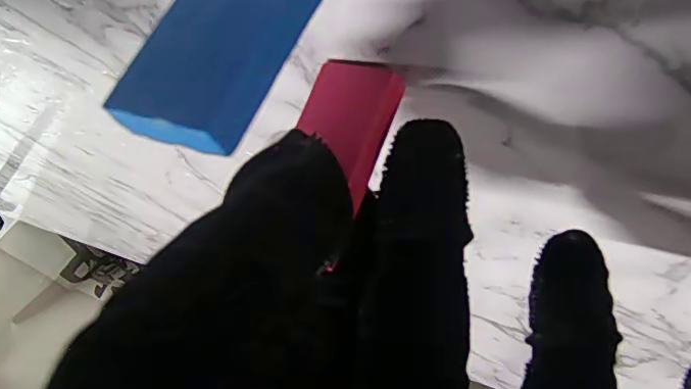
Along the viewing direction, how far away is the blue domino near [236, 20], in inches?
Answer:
About 3.1 inches from the camera.
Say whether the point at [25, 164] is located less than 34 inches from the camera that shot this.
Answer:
yep
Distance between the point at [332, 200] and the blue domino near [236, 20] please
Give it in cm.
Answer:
Estimated: 3.0 centimetres.
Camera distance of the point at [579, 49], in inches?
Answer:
Somewhere near 3.6 inches.
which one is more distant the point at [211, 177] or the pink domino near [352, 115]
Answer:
It's the point at [211, 177].
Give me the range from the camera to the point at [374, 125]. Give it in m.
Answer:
That's 0.116 metres.
